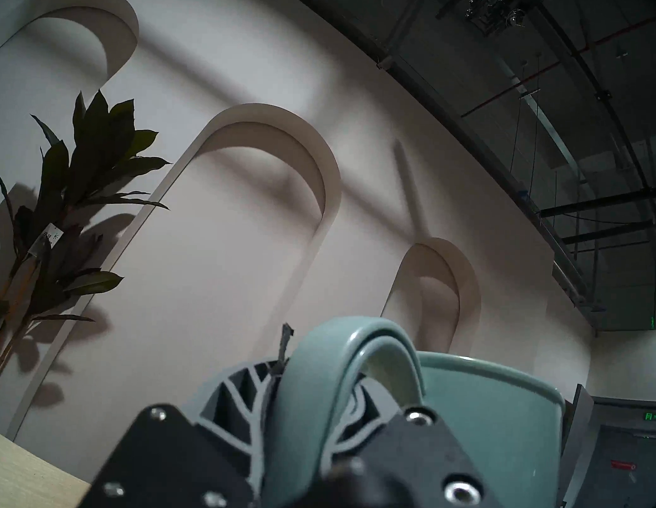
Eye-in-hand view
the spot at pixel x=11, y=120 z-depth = 1.07 m.
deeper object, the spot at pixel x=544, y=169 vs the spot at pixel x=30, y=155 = The spot at pixel x=544, y=169.
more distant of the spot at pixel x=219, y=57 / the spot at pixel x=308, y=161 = The spot at pixel x=308, y=161.
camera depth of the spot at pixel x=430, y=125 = 2.19 m.
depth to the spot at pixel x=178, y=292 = 1.38 m.
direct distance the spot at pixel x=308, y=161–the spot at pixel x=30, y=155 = 1.44 m.
